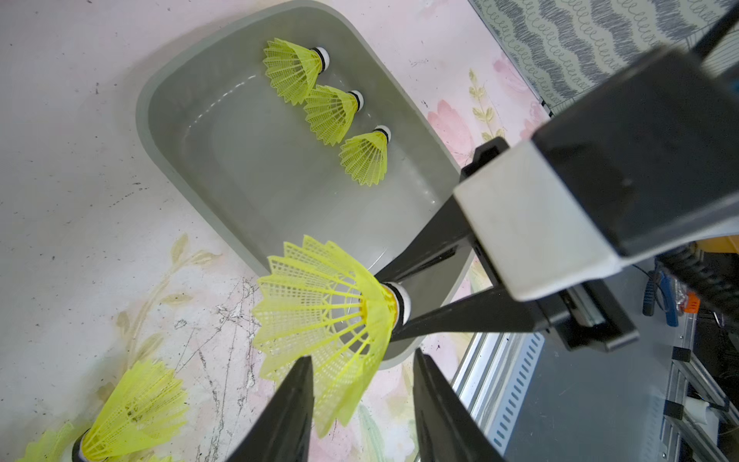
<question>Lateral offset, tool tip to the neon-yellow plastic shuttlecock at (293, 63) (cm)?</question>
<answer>left 8.3cm</answer>
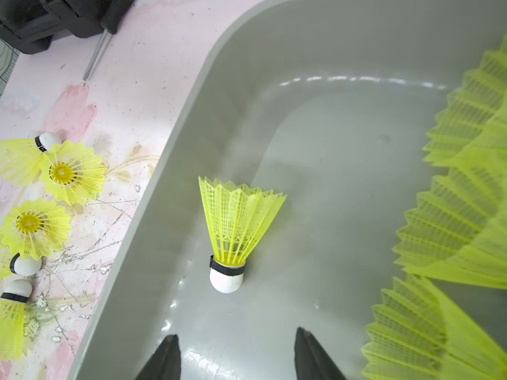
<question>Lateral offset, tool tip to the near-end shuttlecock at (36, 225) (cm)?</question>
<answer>left 26.0cm</answer>
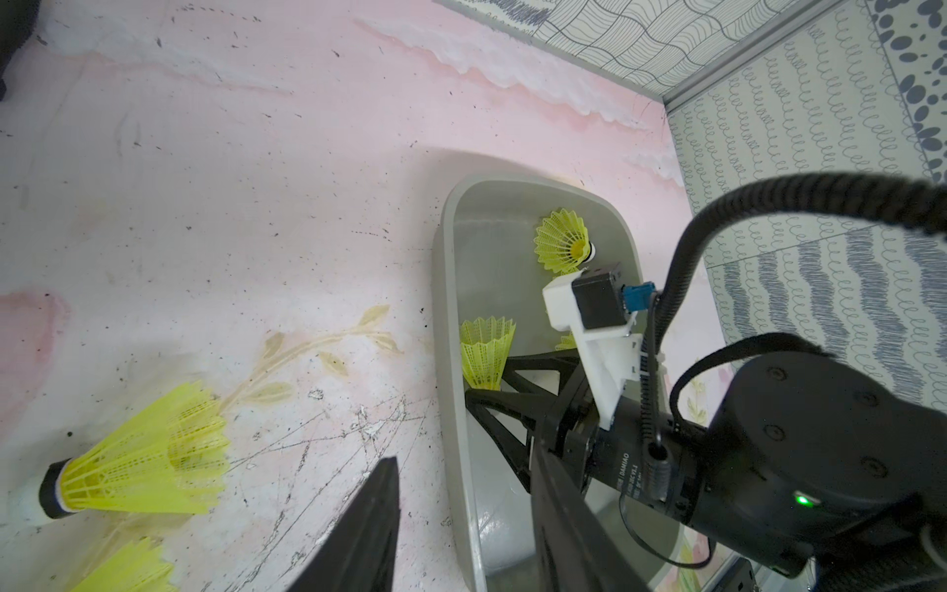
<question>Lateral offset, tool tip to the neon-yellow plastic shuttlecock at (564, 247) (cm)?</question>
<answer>right 11.0cm</answer>
